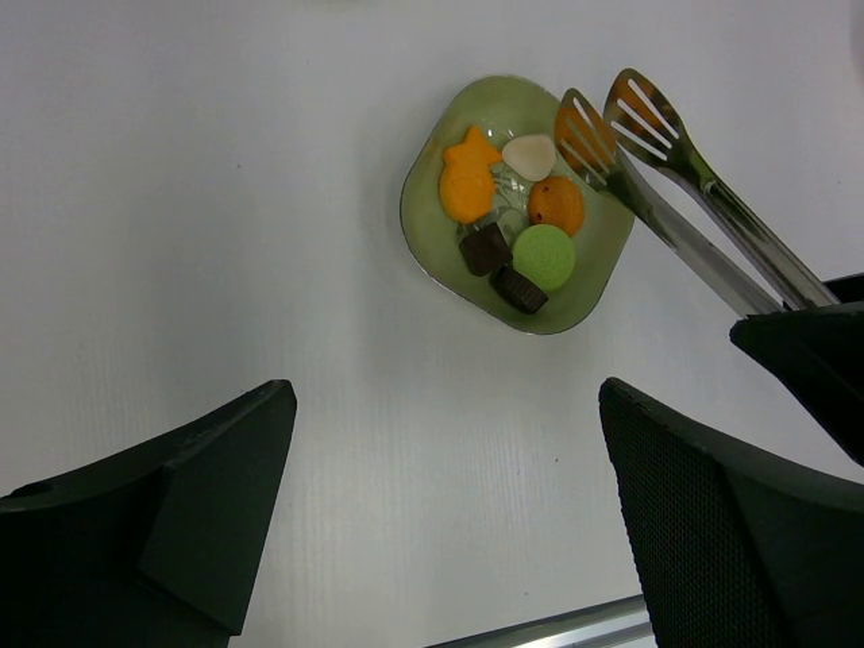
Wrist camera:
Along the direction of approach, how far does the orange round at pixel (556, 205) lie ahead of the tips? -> Approximately 20.7 centimetres.
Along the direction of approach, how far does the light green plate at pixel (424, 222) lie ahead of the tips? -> Approximately 17.7 centimetres.
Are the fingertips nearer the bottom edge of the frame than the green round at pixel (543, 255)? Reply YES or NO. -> YES.
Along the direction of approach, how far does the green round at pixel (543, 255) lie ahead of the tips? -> Approximately 17.5 centimetres.
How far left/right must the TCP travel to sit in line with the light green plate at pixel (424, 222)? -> Left: 1.2 centimetres.
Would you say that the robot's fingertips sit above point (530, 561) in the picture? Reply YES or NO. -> YES.
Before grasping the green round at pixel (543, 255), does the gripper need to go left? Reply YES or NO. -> NO.
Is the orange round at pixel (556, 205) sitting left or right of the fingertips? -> Right.
